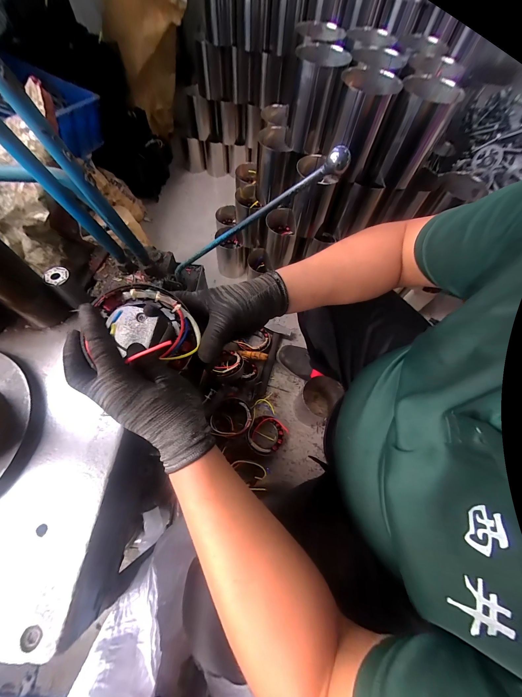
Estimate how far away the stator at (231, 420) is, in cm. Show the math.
Endpoints: (210, 418), (252, 418)
True size ≈ 13.0 cm
Apparent size = 252 − 210 = 42 px
Focal length ≈ 250 px
Depth = focal length × true size / apparent size = 250 × 13.0 / 42 = 77.4 cm
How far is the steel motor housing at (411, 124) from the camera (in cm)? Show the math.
Endpoints: (442, 76), (374, 183)
True size ≈ 29.0 cm
Apparent size = √((442 − 374)² + (183 − 76)²) = 127 px
Depth = focal length × true size / apparent size = 250 × 29.0 / 127 = 57.1 cm
